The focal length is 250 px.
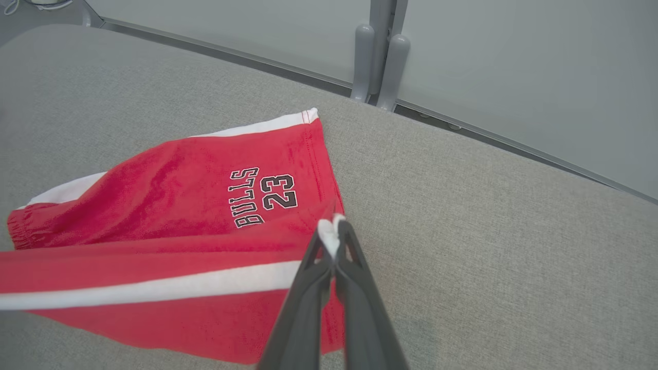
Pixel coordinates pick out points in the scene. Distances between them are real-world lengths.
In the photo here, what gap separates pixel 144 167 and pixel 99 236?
0.070m

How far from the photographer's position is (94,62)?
1.080ft

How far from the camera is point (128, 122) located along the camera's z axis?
28.3cm

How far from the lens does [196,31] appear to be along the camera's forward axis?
26.91 inches

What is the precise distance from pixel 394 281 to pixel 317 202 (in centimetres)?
9.7

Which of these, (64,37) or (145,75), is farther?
(64,37)

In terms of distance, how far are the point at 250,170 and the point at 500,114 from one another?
1.732ft

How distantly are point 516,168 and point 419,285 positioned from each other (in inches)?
6.28

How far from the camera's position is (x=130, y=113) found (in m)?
0.287

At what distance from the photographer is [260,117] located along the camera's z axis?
0.917 feet

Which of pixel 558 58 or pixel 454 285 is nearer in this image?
pixel 454 285

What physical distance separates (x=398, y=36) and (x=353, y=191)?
38.6 centimetres

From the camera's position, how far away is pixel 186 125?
0.277 meters

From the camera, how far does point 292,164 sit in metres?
0.253

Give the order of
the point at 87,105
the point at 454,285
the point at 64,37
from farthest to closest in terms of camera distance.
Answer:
the point at 64,37 → the point at 87,105 → the point at 454,285

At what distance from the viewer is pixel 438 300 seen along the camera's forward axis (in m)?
0.209

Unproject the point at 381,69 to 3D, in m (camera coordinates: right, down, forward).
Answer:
(0.115, -0.304, 0.557)

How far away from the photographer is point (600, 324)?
198mm

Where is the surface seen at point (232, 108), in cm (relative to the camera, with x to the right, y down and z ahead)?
(-11.0, -11.1, 28.5)

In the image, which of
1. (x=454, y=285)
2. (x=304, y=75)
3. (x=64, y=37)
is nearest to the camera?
(x=454, y=285)

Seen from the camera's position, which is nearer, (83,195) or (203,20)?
(83,195)

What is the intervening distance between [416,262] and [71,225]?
0.304 m

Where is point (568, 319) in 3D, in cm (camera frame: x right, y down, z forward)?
(19.7, 9.3, 20.0)
